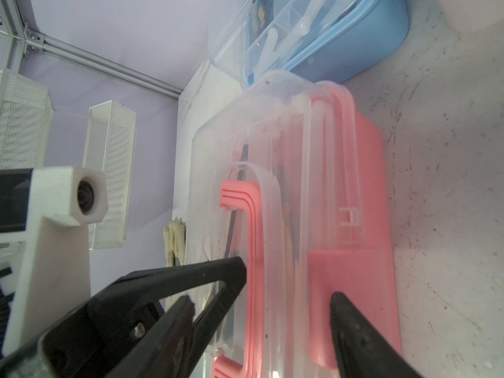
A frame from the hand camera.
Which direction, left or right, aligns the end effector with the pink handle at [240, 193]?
Left.

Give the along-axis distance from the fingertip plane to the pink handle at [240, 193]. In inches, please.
About 2.7 inches.

